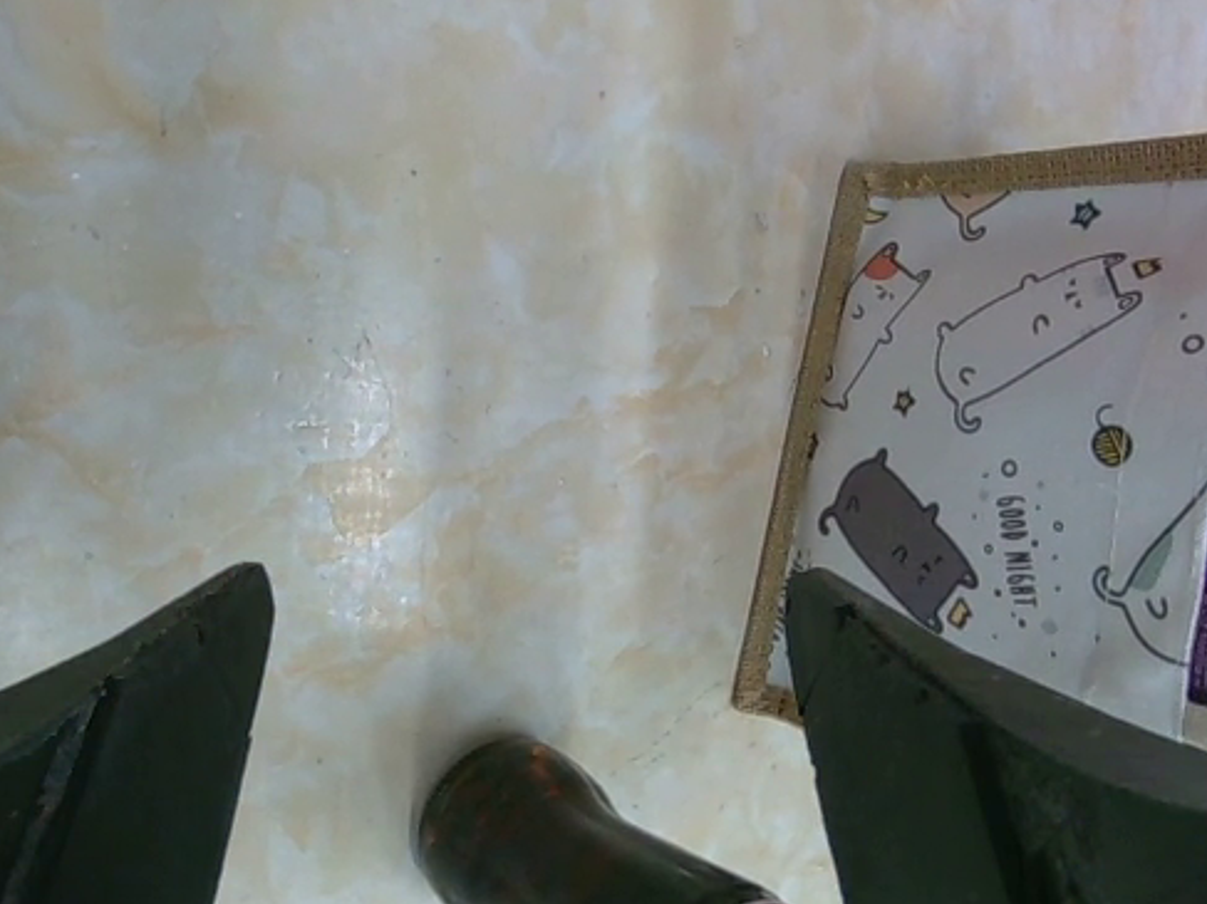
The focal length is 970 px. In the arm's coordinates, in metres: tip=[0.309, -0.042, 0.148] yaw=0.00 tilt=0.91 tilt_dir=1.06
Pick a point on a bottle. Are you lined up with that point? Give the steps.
Bottle: at (610, 890)
Going straight down, the gripper lands at: (267, 493)
Gap right in the image ≈ 0.064 m
Gap up in the image ≈ -0.099 m
Image right, in the arm's axes = (cos(yaw), sin(yaw)) = (cos(0.00), sin(0.00)) = (1.000, 0.000)
Image up, in the arm's axes = (-sin(yaw), cos(yaw)) = (0.000, 1.000)
Move = gap right * image right + gap up * image up = 0.064 * (1.000, 0.000) + (-0.099) * (0.000, 1.000) = (0.064, -0.099) m
Goal = tip + move = (0.309, -0.042) + (0.064, -0.099) = (0.373, -0.141) m
Distance to move = sqrt(0.064^2 + (-0.099)^2) = 0.118 m
Lined up (within 0.02 m)? 0.118 >= 0.02, so no
